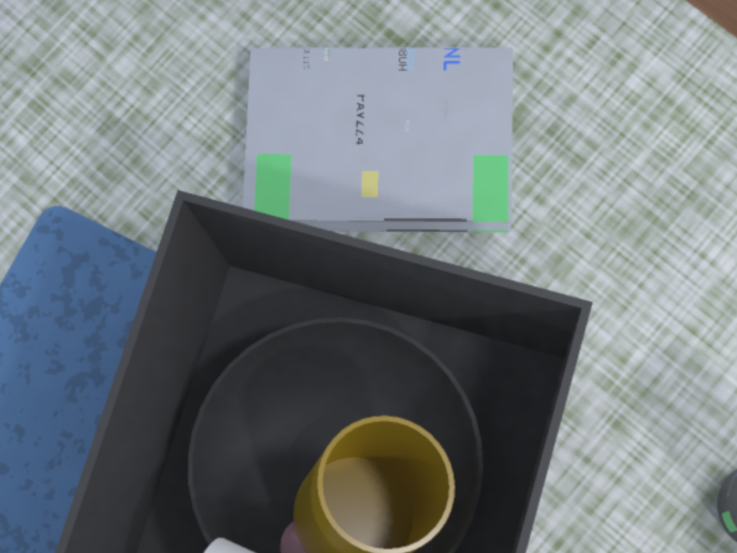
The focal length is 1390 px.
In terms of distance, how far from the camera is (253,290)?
1002mm

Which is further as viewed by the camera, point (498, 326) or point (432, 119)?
point (432, 119)

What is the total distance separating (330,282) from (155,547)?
221 mm

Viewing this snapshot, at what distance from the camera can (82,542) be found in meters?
0.830

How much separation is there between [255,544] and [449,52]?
14.80 inches

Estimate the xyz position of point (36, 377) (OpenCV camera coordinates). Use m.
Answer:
(-0.240, 0.073, 1.002)

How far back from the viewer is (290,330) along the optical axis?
0.936 m

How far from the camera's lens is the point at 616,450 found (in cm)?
95.9

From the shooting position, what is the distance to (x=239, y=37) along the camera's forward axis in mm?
1052

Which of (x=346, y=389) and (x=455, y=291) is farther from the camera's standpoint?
(x=346, y=389)

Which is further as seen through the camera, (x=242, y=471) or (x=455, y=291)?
(x=242, y=471)

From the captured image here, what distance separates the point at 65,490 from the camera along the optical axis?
981mm

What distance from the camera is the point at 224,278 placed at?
1.002 metres

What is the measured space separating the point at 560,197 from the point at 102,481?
1.274 feet

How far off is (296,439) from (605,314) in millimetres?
235

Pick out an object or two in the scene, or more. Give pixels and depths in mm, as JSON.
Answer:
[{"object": "book", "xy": [382, 138], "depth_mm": 995}]

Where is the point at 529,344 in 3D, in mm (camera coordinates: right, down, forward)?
(112, 47, 961)

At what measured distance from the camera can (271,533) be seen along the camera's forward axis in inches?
37.32
